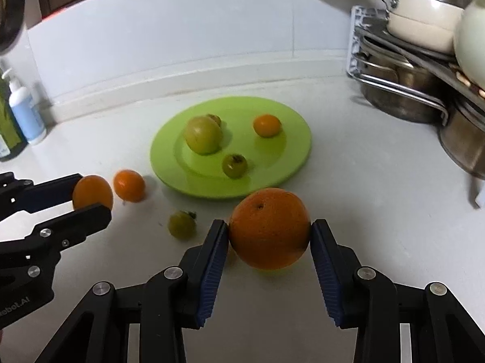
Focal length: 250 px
the bigger orange at (269, 224)_width:
0.038 metres.
farther from viewpoint the bigger orange at (269, 224) vs the green plate at (276, 158):
The green plate.
